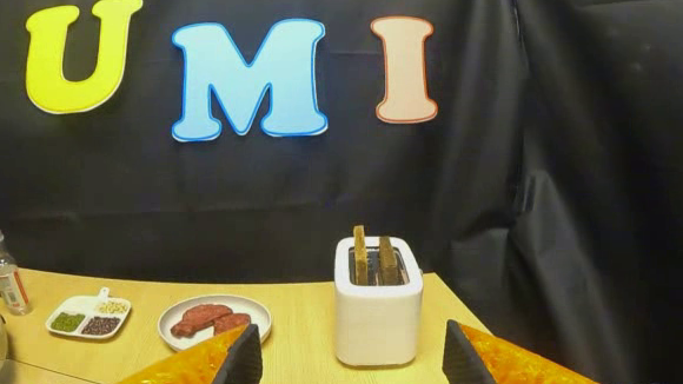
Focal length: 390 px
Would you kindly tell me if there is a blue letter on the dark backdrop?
Yes, there is a light blue letter M on the dark backdrop.
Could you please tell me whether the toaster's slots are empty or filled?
The toaster's slots are filled, with slices that look like bread sticking out of the top.
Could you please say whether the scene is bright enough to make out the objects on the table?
Yes, the lighting is bright enough to make out the objects on the table clearly.
Which sits further from the lens, point (x=629, y=143) or point (x=107, y=383)? Tell me briefly.
Probably point (x=629, y=143).
How much farther from the viewer is the plate at (x=170, y=337) than the toaster at (x=377, y=304)? Tell me briefly.
The plate at (x=170, y=337) sits 8.2 centimeters further back.
Find the distance between point (x=656, y=152) and the camera. Tell me briefly.
It's about 53.1 centimeters away.
